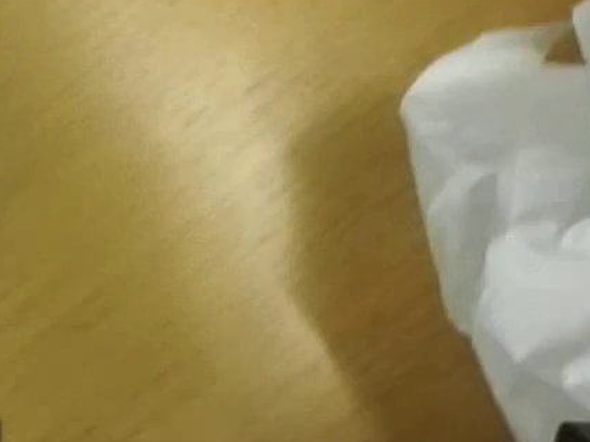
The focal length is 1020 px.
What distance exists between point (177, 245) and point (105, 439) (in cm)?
5.8

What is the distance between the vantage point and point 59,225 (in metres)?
0.28

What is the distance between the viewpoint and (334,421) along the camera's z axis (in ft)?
0.96

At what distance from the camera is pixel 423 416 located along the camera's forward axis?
0.983 feet

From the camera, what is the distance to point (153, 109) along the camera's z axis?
281mm

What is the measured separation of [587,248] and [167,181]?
4.39 inches

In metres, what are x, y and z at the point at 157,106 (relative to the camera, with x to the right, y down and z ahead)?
(-0.038, -0.032, 0.281)

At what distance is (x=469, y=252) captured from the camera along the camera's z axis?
0.762 ft

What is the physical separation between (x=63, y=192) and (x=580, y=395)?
0.455ft

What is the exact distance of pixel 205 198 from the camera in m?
0.28

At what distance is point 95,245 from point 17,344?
0.04 m

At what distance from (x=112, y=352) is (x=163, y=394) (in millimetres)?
19

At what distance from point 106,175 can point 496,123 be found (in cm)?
10.2

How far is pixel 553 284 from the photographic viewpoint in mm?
223

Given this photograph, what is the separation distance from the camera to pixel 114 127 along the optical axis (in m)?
0.28

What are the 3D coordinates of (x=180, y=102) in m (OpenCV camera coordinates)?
(-0.032, -0.033, 0.283)

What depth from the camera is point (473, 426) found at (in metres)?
0.30

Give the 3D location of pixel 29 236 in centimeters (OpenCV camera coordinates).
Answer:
(-7.2, 0.4, 27.3)
